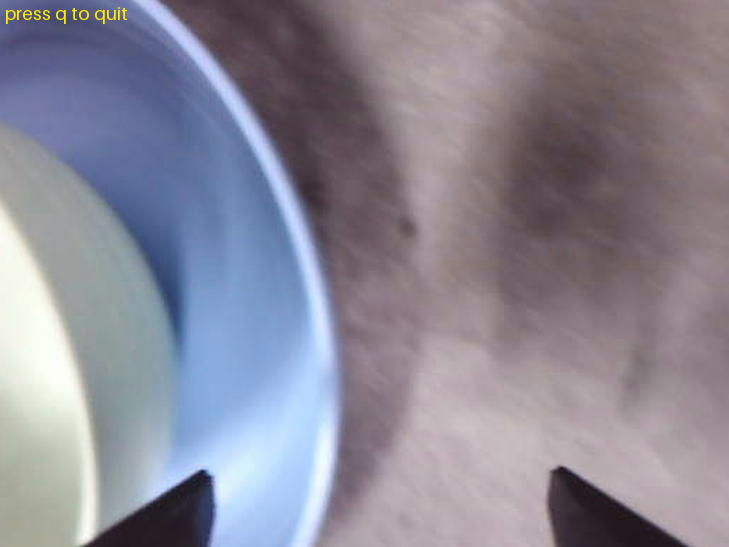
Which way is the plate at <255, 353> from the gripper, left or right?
left
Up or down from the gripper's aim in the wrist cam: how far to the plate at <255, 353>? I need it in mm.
5 mm up
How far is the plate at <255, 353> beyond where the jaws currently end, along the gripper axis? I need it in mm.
about 57 mm
